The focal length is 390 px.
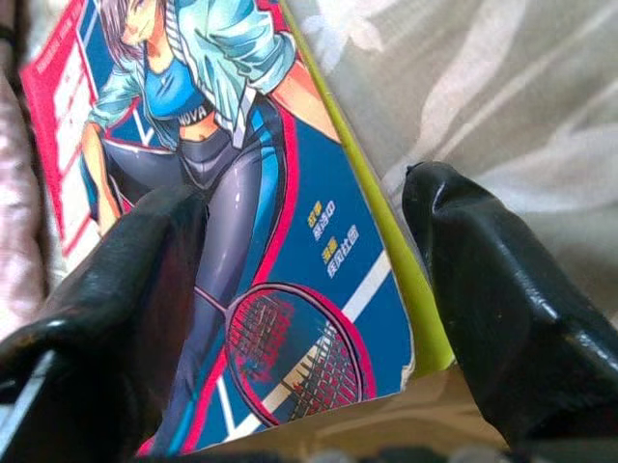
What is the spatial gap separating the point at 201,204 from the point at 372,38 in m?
0.070

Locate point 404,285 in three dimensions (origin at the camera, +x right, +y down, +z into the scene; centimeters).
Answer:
(2.6, 1.5, 10.0)

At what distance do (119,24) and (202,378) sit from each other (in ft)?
0.516

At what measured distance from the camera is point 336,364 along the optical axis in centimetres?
11.0

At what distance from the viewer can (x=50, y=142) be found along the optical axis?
0.655 ft

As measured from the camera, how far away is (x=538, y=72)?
0.294ft

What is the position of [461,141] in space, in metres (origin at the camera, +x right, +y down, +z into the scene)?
(0.040, -0.022, 0.099)

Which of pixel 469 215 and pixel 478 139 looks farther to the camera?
pixel 478 139

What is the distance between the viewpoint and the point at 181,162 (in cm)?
14.5

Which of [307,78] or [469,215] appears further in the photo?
[307,78]

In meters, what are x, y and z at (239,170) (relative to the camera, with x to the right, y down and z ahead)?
(-0.022, -0.019, 0.128)

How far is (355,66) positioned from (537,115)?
0.052m

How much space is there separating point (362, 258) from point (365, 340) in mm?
22

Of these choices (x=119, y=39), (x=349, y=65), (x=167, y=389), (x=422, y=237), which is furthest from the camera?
(x=119, y=39)

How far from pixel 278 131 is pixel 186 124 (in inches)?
1.70

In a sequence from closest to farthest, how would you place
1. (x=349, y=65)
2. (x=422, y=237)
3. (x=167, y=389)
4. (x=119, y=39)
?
(x=167, y=389), (x=422, y=237), (x=349, y=65), (x=119, y=39)

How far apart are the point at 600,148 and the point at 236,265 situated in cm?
10.4

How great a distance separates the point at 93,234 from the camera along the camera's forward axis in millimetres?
177

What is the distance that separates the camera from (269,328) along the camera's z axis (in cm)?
12.4

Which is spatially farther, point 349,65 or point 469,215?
point 349,65

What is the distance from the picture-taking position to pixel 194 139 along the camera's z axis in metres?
0.142

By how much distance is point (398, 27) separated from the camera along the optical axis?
4.30 inches

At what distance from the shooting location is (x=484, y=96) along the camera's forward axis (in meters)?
0.096
